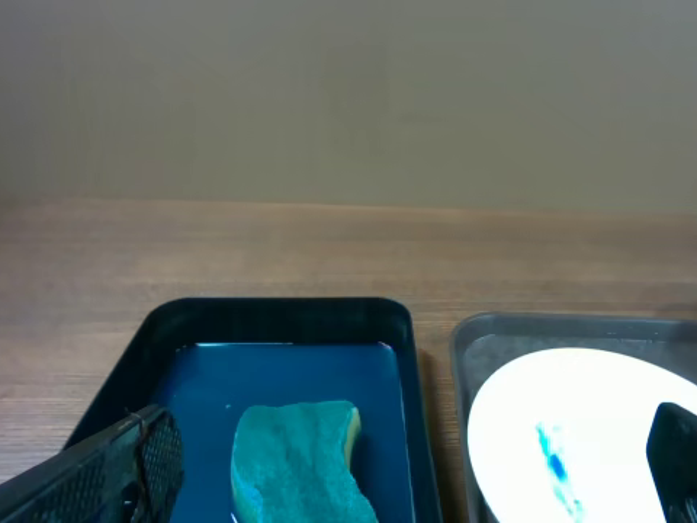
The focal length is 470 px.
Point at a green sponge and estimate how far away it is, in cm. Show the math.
Location: (295, 487)
Endpoints: (231, 461), (349, 461)
Size in pixels = 349 − 231 = 118 px
Real size ≈ 6.0 cm
Depth = focal length × real size / size in pixels = 470 × 6.0 / 118 = 23.9 cm
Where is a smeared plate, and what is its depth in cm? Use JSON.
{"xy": [564, 407], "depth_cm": 32.5}
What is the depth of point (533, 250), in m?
0.54
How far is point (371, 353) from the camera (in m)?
0.36
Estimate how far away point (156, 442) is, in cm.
8.8
